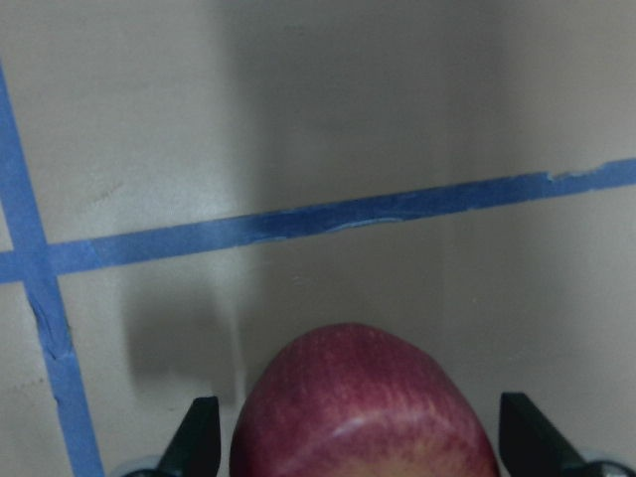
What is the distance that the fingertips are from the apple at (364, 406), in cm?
3.7cm.
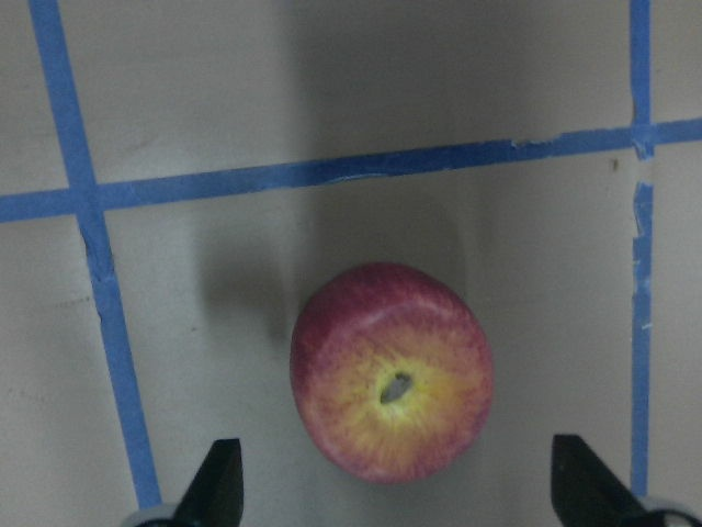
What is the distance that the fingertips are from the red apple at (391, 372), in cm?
2.4cm.
